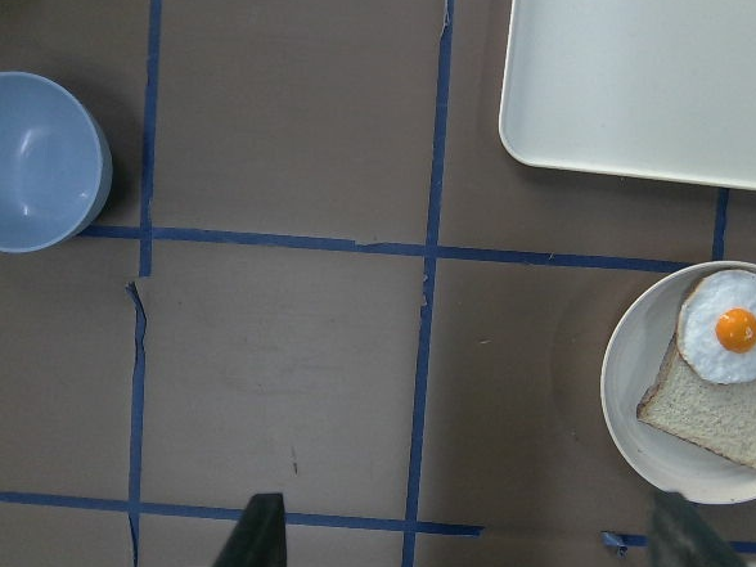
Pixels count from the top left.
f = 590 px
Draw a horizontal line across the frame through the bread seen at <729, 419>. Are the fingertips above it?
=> No.
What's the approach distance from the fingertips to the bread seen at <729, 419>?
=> 32.1 cm along the approach axis.
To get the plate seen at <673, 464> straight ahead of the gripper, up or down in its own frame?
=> In the gripper's frame, the vertical direction toward the plate seen at <673, 464> is down.
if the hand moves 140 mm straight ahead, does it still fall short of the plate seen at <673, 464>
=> Yes.
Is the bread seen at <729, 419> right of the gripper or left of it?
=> Right, that's it.
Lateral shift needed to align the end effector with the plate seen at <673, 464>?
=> Around 20.5 cm right.
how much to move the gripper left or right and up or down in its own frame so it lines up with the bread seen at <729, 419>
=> The gripper should go 24.6 cm right and 8.1 cm down.
